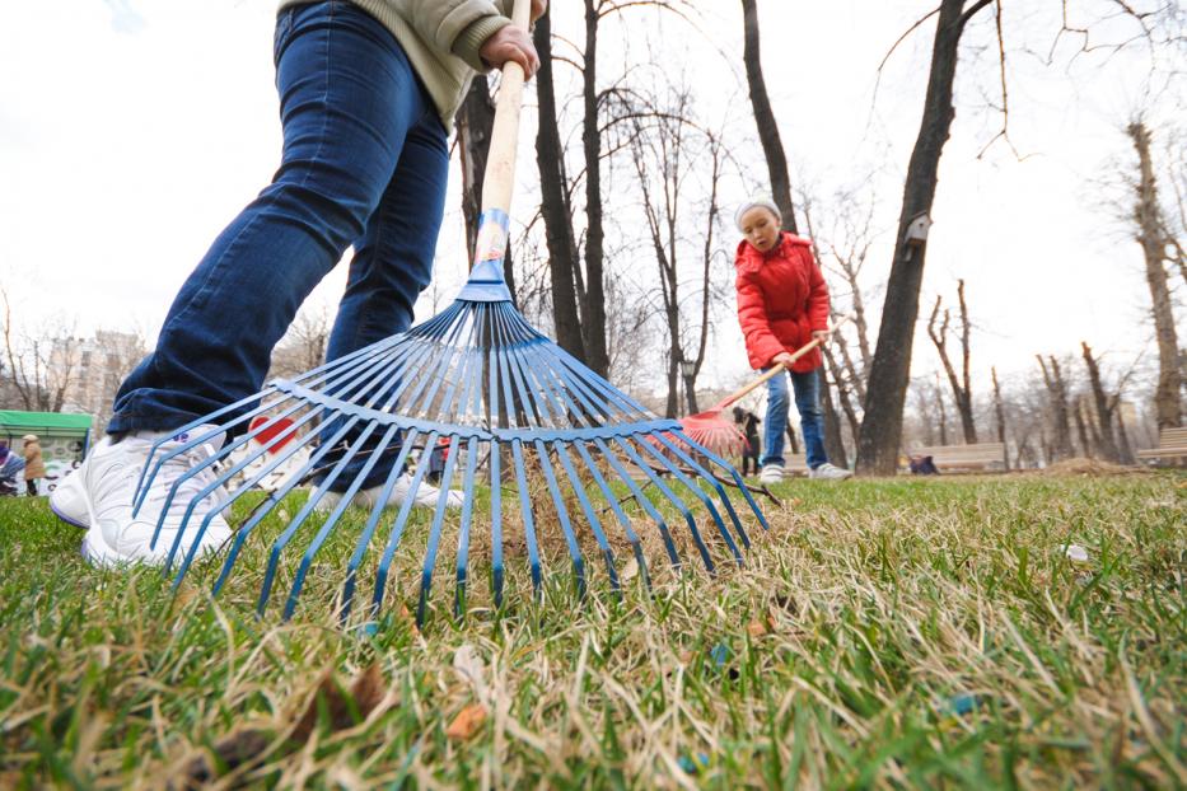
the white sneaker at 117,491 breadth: 11.7 cm.
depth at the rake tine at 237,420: 55.8 cm.
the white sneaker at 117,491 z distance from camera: 63.7 cm.
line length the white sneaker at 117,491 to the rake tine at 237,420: 18.0 cm.
